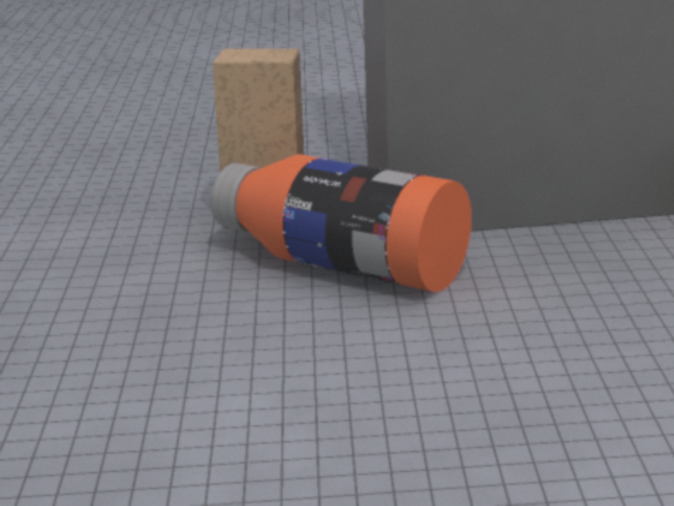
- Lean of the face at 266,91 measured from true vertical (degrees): 0
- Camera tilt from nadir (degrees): 68
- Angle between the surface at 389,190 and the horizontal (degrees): 27
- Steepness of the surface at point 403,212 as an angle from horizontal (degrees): 50
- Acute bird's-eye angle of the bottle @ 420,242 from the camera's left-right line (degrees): 33
